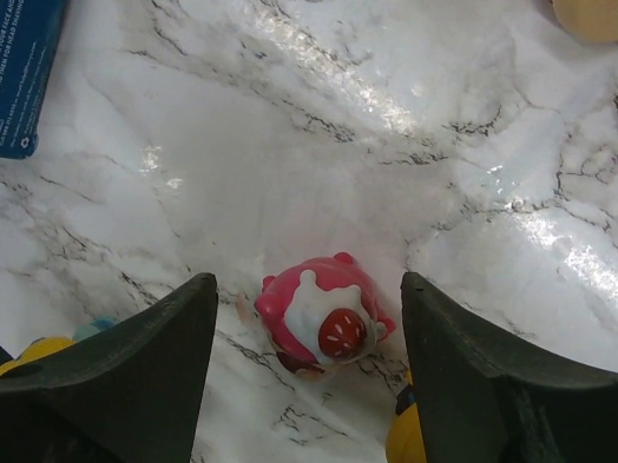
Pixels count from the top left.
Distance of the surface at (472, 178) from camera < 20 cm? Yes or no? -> yes
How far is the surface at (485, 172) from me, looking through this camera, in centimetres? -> 16.8 cm
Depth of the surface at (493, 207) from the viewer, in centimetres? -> 16.9 cm
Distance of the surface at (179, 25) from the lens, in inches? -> 7.3 in
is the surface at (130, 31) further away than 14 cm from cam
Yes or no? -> yes
